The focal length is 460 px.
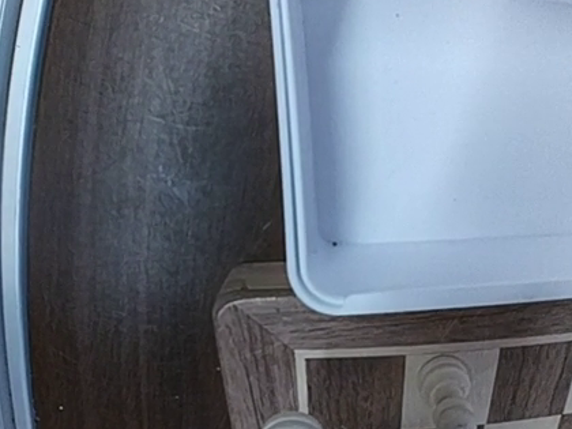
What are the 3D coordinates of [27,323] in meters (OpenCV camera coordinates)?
(-0.107, 0.044, 0.168)

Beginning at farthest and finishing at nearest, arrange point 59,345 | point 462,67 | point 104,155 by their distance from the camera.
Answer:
point 59,345 > point 104,155 > point 462,67

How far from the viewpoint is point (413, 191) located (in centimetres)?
13.7

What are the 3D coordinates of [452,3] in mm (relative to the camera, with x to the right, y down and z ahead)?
(49, -63, 122)

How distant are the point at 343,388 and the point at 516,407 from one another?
0.197 feet

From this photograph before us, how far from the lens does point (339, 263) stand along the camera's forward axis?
0.421 ft

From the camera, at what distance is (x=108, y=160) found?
146 mm

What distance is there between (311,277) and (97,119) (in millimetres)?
89

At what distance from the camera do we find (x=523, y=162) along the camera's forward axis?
0.131 metres

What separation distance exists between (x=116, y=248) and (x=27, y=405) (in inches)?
3.94

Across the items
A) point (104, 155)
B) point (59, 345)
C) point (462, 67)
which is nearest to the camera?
point (462, 67)

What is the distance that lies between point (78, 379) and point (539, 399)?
17.8 centimetres

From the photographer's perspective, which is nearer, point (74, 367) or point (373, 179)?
point (373, 179)

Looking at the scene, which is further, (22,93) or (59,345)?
(59,345)

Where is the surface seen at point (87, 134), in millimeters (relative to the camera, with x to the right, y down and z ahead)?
(-66, -28, 145)

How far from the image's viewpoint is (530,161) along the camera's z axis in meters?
0.131

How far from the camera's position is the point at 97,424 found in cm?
17.8

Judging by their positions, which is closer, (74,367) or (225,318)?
(225,318)

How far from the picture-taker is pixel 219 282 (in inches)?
6.08

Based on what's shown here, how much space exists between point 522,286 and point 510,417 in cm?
5.9

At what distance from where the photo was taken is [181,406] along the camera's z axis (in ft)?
0.559

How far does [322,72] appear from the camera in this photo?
0.131 m

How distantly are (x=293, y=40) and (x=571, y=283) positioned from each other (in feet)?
0.299
